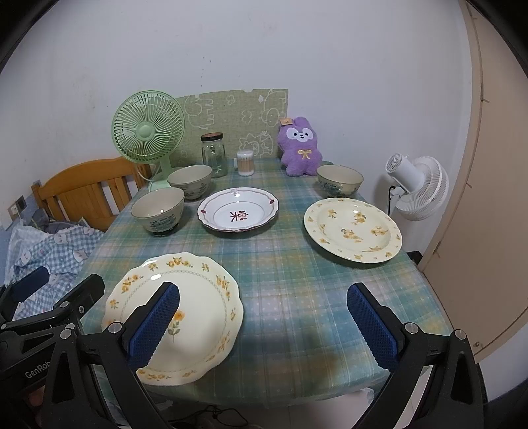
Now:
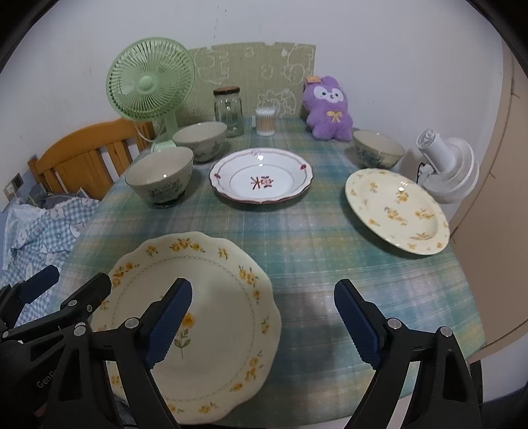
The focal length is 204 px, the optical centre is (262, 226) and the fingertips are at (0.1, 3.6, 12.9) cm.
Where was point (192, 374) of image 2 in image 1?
[180, 352]
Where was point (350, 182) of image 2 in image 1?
[309, 211]
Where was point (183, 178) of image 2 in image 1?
[177, 213]
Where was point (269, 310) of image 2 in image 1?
[236, 303]
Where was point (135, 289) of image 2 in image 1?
[140, 294]
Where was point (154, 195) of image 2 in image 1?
[154, 226]
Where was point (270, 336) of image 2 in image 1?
[235, 321]
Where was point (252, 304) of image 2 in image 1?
[225, 301]
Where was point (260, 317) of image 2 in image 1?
[230, 309]
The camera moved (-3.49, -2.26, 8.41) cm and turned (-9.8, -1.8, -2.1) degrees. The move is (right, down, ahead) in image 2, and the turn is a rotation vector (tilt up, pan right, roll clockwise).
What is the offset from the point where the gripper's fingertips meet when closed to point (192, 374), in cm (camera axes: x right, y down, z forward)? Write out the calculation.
Match in image 1: (180, 352)
Lens distortion: too large to triangulate
Estimated depth ~ 14.9 cm
Right of the camera ~ -6.8 cm
Down from the camera ~ 14.2 cm
From the fingertips = (right, down, depth) - fingertips = (-6.8, 14.2, 14.9) - (0.1, 3.6, 12.9) = (-6.9, 10.6, 2.0) cm
Between the fingers? no
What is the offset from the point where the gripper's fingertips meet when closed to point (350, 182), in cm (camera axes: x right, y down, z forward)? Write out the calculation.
Match in image 1: (309, 211)
Lens distortion: too large to triangulate
Estimated depth ~ 30.7 cm
Right of the camera ~ 14.3 cm
Down from the camera ~ -7.1 cm
From the fingertips = (right, down, depth) - fingertips = (14.3, -7.1, 30.7) - (0.1, 3.6, 12.9) = (14.2, -10.7, 17.8) cm
Between the fingers? no
